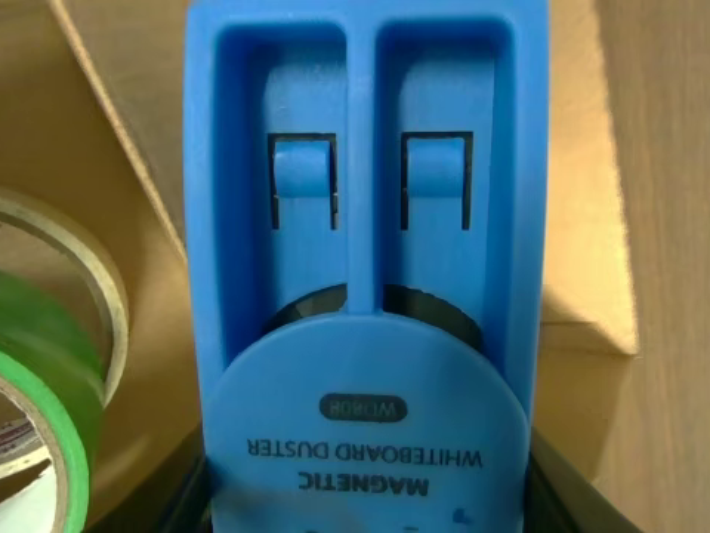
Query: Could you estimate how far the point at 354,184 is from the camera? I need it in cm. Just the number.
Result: 6.7
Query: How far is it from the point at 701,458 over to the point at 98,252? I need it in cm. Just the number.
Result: 43.8
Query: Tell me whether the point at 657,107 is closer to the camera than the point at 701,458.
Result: yep
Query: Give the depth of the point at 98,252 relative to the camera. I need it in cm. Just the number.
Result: 17.0
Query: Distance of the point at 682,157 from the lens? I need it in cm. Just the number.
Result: 28.6
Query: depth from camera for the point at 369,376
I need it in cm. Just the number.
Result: 6.8
